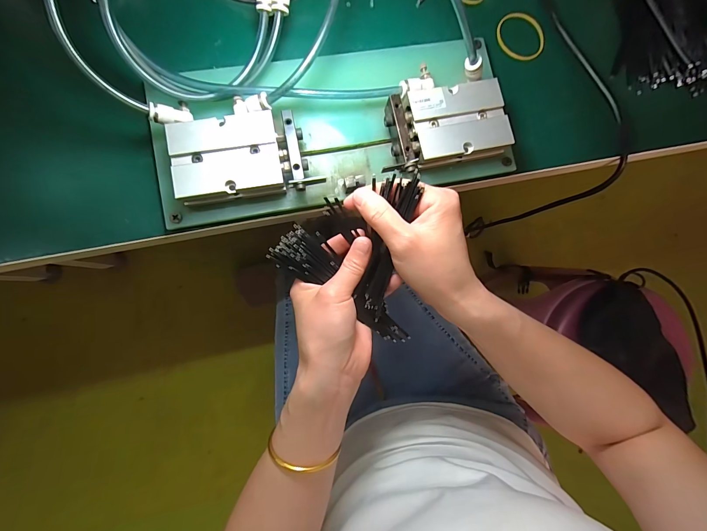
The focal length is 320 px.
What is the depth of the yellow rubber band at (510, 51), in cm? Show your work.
Endpoints: (520, 12), (520, 61)
Actual span ≈ 4.5 cm
Span in the image = 61 - 12 = 49 px
Distance = focal length × actual span / span in the image = 320 × 4.5 / 49 = 29.4 cm
